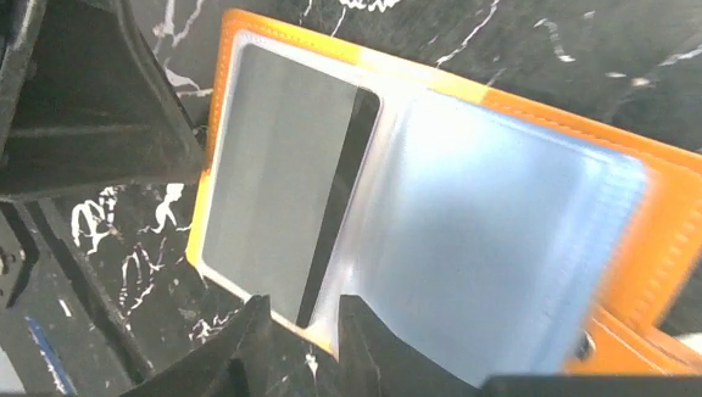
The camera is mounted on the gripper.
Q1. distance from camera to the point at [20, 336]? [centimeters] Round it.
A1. Approximately 34 cm.

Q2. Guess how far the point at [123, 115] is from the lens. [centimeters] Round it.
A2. Close to 16 cm.

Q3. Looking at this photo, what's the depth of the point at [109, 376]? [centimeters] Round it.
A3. Roughly 29 cm from the viewpoint.

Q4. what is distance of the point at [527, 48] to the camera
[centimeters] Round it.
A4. Approximately 14 cm.

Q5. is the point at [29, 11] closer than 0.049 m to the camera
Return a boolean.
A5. false

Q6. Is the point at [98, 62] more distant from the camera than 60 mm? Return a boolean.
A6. true

